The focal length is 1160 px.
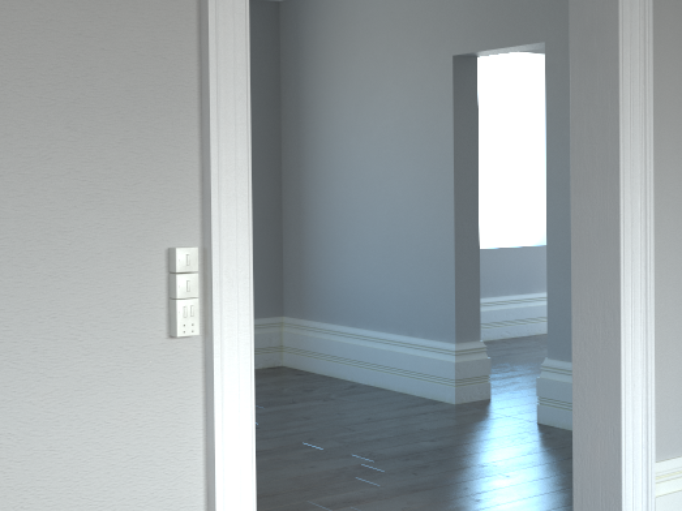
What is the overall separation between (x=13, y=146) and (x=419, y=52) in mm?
4707

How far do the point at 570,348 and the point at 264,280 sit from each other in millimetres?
2932

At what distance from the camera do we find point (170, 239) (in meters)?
2.86

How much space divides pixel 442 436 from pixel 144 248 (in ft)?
11.5

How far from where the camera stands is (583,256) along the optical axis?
3.90 m

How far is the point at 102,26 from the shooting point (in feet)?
8.99

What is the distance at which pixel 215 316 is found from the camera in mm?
2896

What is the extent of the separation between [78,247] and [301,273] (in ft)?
18.3

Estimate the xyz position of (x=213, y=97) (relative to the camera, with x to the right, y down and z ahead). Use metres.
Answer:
(-0.31, -0.39, 2.86)

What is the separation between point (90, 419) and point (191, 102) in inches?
31.4

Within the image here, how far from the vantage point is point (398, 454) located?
5653 millimetres

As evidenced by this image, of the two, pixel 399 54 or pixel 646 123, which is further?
pixel 399 54

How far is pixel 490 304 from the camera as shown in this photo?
379 inches

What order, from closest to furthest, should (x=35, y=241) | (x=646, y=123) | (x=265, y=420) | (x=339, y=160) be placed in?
(x=35, y=241)
(x=646, y=123)
(x=265, y=420)
(x=339, y=160)

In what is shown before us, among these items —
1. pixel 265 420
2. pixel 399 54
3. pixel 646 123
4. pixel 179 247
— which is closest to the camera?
pixel 179 247

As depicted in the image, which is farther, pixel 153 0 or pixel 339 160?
pixel 339 160

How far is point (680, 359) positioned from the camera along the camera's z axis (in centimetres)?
397

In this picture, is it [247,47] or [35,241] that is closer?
[35,241]

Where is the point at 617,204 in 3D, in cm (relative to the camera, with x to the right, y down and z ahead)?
(91, -17, 376)

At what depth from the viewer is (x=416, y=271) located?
7199mm

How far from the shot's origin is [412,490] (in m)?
4.98

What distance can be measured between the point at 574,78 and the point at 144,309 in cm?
181

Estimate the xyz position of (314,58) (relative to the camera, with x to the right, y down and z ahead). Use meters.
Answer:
(-0.18, -1.38, 8.04)
